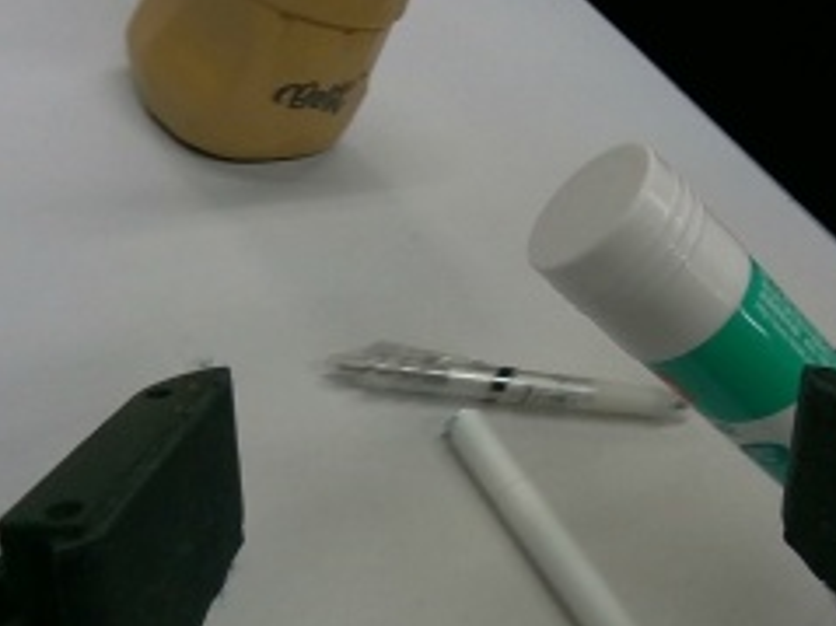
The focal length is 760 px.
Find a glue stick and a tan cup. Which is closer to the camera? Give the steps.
Glue stick: pixel (631, 250), depth ≈ 11.3 cm
Tan cup: pixel (257, 36), depth ≈ 23.5 cm
Compare the depths: 11.3 < 23.5
Closer: glue stick
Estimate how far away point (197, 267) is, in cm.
23.1
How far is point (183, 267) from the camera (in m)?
0.228
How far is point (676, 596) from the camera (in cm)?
23.6
